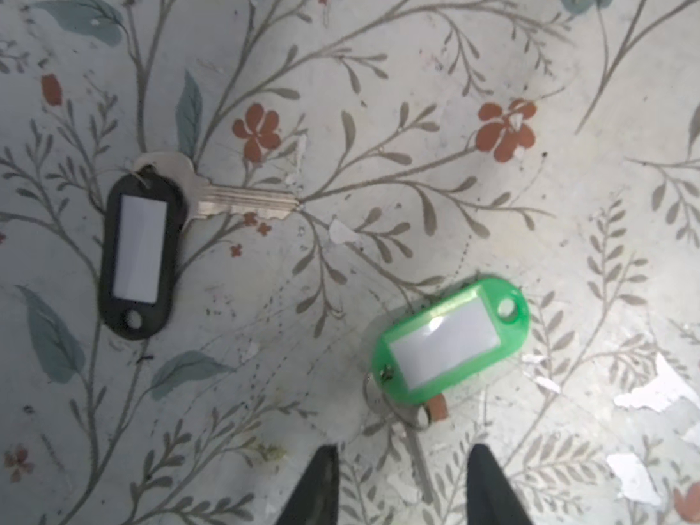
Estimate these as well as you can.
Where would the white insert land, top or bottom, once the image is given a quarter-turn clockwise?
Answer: Top.
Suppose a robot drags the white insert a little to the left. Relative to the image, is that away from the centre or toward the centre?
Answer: Away from the centre.
